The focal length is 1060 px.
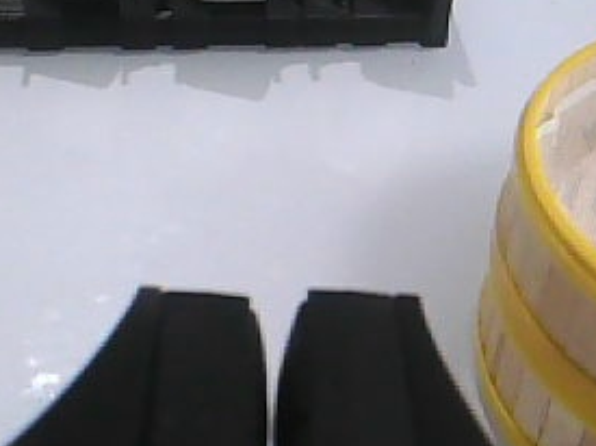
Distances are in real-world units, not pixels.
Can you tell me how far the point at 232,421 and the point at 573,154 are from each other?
402 millimetres

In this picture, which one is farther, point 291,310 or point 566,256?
point 291,310

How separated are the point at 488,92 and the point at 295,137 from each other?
13.2 centimetres

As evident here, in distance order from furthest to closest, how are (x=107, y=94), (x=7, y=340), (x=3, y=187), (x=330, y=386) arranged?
(x=107, y=94), (x=3, y=187), (x=7, y=340), (x=330, y=386)

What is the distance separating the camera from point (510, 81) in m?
0.679

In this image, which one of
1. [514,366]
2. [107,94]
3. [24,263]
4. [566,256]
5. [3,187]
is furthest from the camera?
[107,94]

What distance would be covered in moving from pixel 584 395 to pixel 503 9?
389 mm

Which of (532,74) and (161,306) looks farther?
(532,74)

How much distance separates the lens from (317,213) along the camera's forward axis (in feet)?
1.918

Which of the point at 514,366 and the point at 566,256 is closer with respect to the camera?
the point at 566,256

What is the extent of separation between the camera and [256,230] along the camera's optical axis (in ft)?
1.881

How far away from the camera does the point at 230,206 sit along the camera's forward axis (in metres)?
0.587

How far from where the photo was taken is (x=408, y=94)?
0.666 m

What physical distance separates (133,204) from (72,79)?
124 millimetres

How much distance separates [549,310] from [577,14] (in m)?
0.379

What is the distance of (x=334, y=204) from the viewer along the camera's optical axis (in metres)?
0.591

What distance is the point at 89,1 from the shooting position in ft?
2.240

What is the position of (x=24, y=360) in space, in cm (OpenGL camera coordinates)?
(-12.8, -6.4, -50.6)

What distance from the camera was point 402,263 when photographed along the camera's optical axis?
56.0cm

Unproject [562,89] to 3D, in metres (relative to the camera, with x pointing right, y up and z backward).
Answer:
(0.113, 0.057, -0.453)

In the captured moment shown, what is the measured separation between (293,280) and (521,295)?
14.4 centimetres

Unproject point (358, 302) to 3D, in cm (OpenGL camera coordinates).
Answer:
(0.6, -0.8, -11.3)

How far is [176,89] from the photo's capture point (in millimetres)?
661
